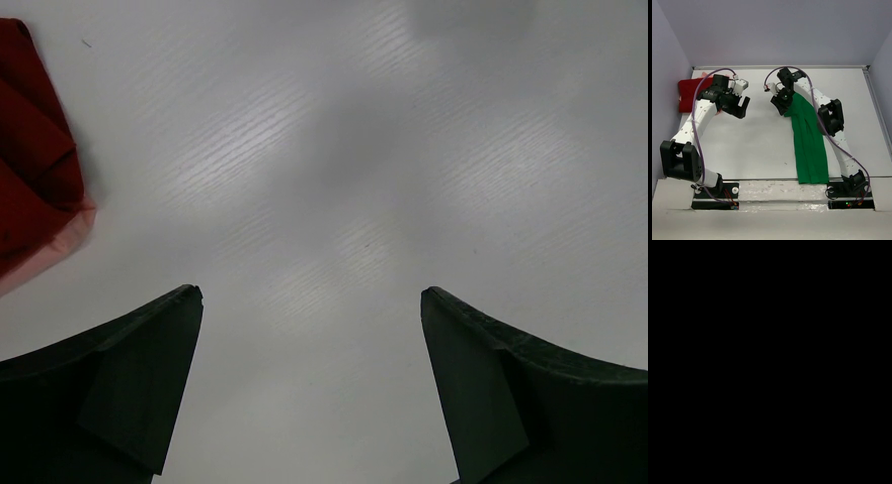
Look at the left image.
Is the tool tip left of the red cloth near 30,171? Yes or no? No
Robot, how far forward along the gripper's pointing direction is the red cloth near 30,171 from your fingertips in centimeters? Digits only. 10.6
